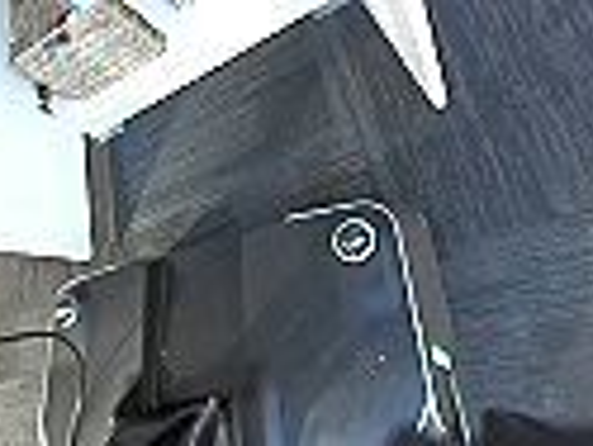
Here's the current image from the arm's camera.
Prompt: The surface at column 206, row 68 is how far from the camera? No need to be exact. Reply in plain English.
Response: Depth: 105 cm.

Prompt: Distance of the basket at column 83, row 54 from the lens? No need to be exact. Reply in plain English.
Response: Approximately 95 cm.

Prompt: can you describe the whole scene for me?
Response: a glossy black object with rounded corners and a round, light-rimmed mark near a corner fills much of the lower part of the view. behind it and to the right are dark, streaky surfaces, with bright white areas on the left and at the top. a woven-looking, basket-like thing sits in the top left corner.

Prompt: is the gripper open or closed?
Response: can't tell, the dark shapes at the bottom edge are too unclear to make out any jaws.

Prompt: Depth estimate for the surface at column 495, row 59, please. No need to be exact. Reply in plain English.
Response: 78 cm from the camera.

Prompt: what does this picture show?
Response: a blurry, tilted view of a shiny black object with rounded corners in front of a dark, streaky surface, with some white areas around it.

